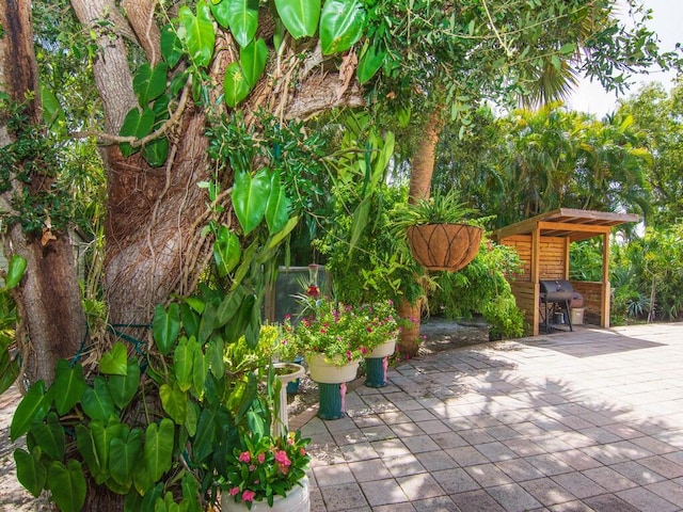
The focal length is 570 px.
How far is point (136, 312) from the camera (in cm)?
258.4
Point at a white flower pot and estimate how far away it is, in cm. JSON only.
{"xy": [330, 370], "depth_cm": 450.9}
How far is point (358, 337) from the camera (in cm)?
481.7
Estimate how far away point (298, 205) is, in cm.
247.2
